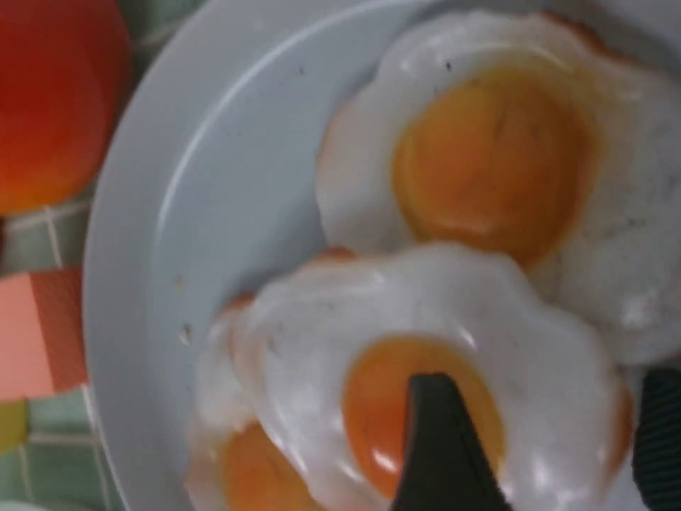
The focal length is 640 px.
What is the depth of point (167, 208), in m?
0.186
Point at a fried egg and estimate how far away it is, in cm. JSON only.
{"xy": [434, 309], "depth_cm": 13.1}
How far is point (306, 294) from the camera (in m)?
0.147
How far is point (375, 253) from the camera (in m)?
0.143
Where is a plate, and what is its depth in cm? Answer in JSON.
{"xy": [203, 224], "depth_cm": 18.1}
